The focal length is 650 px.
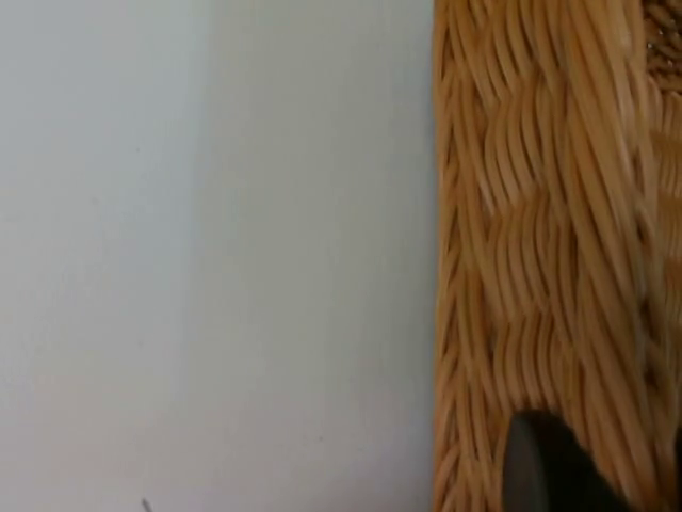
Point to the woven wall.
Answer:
(554, 236)

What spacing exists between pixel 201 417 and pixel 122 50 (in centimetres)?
9.2

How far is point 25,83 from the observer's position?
0.475 ft

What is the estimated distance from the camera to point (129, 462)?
0.148 metres

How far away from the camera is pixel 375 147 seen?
0.717 feet

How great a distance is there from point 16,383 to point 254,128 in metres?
0.091

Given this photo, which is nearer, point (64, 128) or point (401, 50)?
point (64, 128)

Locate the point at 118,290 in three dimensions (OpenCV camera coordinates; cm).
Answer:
(-5.2, 0.5, 15.2)

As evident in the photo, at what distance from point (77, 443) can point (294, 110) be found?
4.33 inches

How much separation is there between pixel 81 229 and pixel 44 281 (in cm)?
1.4

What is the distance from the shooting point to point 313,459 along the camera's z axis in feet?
0.595

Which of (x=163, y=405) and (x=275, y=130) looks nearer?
(x=163, y=405)

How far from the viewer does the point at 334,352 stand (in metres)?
0.192

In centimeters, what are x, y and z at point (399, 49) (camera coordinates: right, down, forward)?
(1.9, -7.8, 23.5)

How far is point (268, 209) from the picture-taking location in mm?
184

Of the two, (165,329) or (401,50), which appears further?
(401,50)

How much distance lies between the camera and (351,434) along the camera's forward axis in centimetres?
19.1

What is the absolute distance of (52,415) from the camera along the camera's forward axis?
138 millimetres
